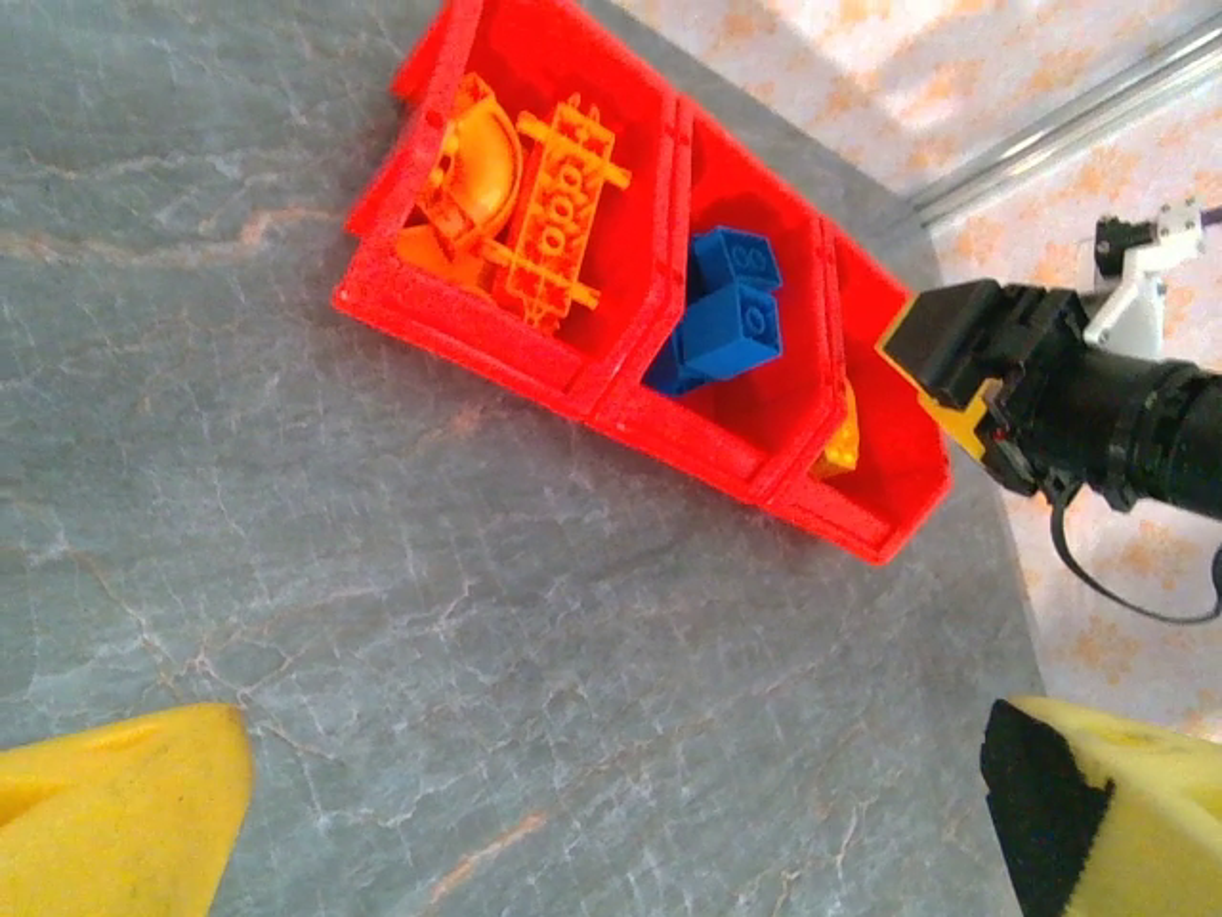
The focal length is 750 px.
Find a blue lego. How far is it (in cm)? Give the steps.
Pixel: (732, 325)
Edges: (729, 285), (729, 377)
Size in pixels = 377 − 285 = 92 px
True size ≈ 4.7 cm
Depth = focal length × true size ÷ size in pixels = 750 × 4.7 ÷ 92 = 38.3 cm
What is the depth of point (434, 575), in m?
0.302
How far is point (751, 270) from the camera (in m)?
0.424
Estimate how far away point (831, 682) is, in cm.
44.8
